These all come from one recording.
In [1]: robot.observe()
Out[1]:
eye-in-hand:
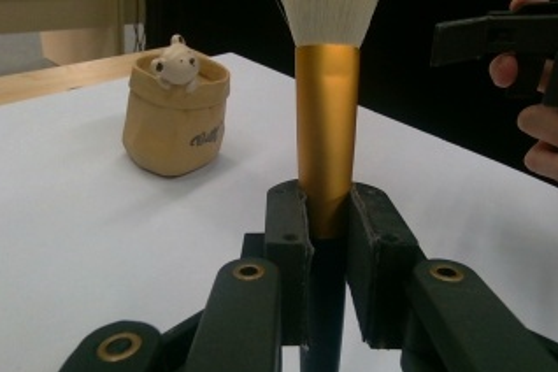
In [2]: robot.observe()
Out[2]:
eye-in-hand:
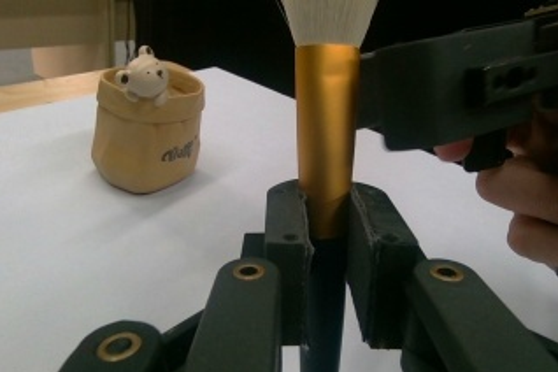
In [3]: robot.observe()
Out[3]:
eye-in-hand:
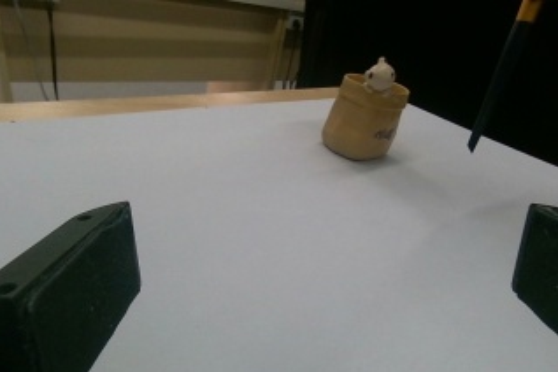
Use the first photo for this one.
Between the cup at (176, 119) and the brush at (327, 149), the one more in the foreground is the brush.
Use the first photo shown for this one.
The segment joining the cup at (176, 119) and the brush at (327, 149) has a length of 22.6 centimeters.
